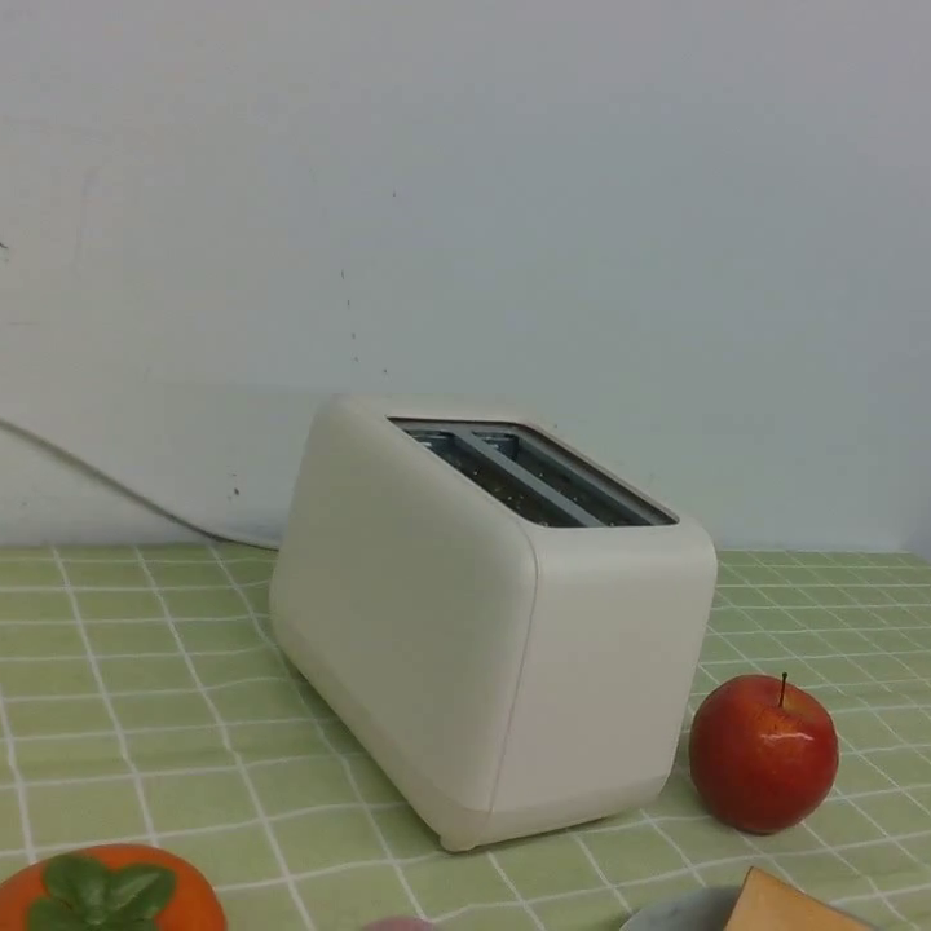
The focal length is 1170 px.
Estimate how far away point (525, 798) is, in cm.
52.8
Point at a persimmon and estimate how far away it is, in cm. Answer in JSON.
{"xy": [118, 887], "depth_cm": 38.0}
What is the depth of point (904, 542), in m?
1.20
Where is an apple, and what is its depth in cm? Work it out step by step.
Pixel: (762, 728)
Endpoints: (764, 675), (764, 833)
Apparent size = 833 - 675 = 158 px
Real size ≈ 8.3 cm
Depth = focal length · real size / apparent size = 1170 · 8.3 / 158 = 61.5 cm
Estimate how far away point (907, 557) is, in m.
1.22
